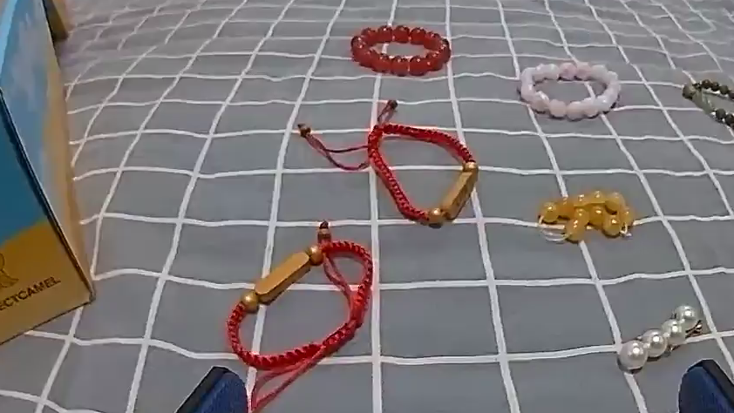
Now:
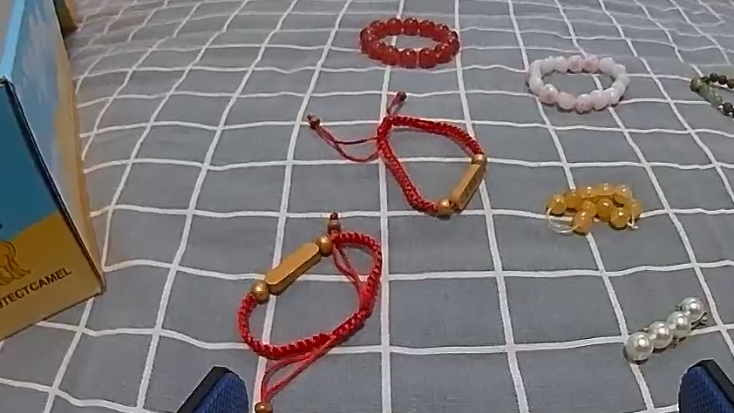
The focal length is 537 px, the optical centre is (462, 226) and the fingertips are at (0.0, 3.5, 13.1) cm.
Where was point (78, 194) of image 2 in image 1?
[66, 202]
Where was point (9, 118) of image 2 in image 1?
out of view
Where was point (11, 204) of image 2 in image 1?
out of view
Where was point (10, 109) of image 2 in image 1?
out of view
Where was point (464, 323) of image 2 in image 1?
[456, 332]
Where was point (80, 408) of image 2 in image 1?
out of view
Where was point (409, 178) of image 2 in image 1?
[400, 186]
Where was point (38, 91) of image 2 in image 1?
[27, 97]
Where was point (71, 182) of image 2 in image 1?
[59, 190]
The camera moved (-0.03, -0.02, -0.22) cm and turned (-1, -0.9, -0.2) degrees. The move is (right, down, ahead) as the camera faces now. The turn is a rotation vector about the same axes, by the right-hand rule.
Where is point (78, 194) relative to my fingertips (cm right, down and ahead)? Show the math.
Same point in image 1: (66, 202)
Lens distortion: too large to triangulate
Depth by eye ≈ 22.0 cm
Right of the camera ≈ -19.4 cm
Down from the camera ≈ -1.6 cm
Offset = (right, down, depth) − fingertips = (-19.4, -1.6, 22.0) − (0.0, 3.5, 13.1) = (-19.4, -5.1, 8.9) cm
Would closing now pinch that exact spot? no
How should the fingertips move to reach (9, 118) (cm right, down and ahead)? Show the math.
Same point in image 1: out of view, so can't triangulate
Depth by eye ≈ 13.9 cm
Right of the camera ≈ -16.3 cm
Down from the camera ≈ -3.9 cm
Offset = (right, down, depth) − fingertips = (-16.3, -3.9, 13.9) − (0.0, 3.5, 13.1) = (-16.3, -7.4, 0.8) cm
Would closing now pinch that exact spot? no
